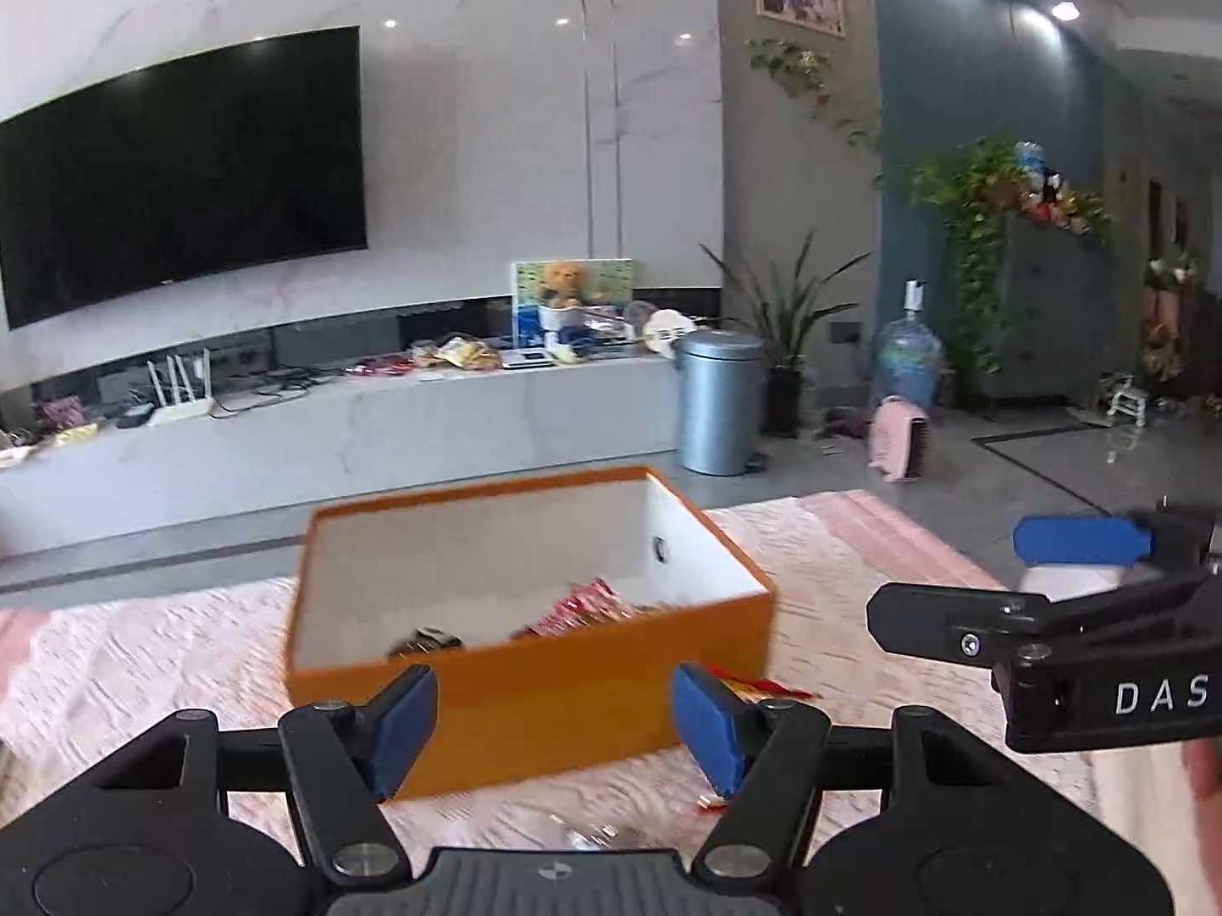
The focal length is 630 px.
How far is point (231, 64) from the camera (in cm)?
122.0
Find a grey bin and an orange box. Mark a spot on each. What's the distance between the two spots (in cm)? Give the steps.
Grey bin: pixel (722, 364), depth ~ 165.8 cm
Orange box: pixel (473, 562), depth ~ 54.0 cm
Offset across the image ~ 71.4 cm
Depth offset = 165.8 - 54.0 = 111.8 cm
Total distance = sqrt(offset across the image**2 + depth offset**2) = sqrt(71.4**2 + 111.8**2) = 132.7 cm
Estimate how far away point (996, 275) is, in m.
2.04
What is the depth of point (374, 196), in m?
1.61
